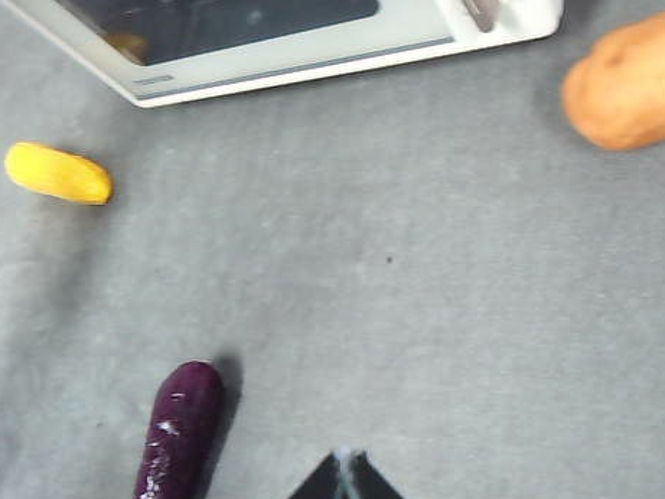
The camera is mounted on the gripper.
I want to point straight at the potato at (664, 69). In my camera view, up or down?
Up
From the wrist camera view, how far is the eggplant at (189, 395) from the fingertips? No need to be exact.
332 millimeters
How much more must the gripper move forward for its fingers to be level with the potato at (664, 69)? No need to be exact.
249 millimeters
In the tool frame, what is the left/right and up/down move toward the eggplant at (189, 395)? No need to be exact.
Left: 110 millimeters, down: 123 millimeters
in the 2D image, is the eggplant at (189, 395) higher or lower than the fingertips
Higher
